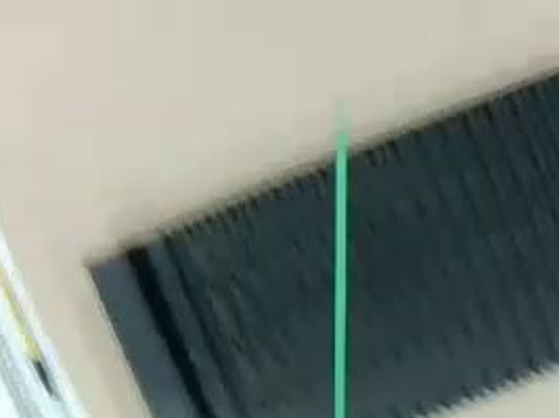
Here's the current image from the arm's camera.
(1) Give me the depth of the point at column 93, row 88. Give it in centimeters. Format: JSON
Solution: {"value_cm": 51.3}
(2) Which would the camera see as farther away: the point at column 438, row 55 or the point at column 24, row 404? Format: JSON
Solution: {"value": "point at column 24, row 404"}
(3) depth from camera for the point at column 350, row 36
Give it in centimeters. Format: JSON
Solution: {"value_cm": 48.9}
